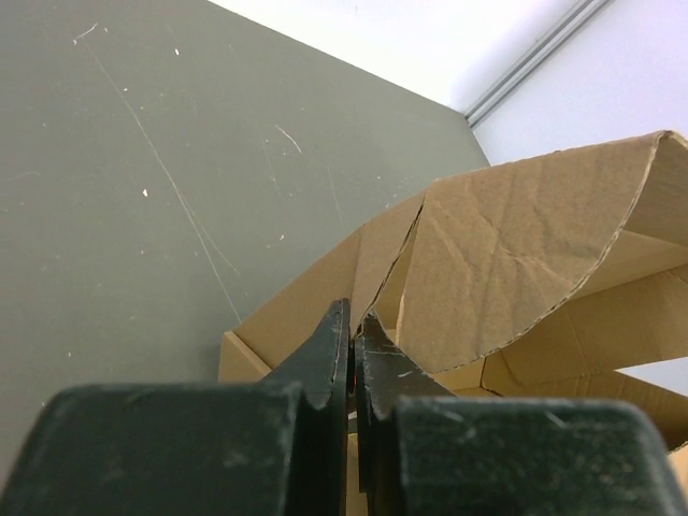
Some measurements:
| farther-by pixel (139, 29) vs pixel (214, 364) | 4.7 in |
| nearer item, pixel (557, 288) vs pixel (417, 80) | pixel (557, 288) |
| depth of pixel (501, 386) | 14.5 in |
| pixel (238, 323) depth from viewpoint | 11.8 in |
